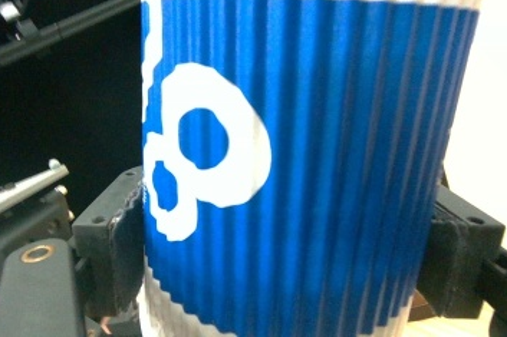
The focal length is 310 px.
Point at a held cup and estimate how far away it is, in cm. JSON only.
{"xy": [296, 165], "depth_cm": 4.9}
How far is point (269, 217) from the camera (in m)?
0.052
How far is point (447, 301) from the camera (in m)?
0.070
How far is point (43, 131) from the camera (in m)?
0.970
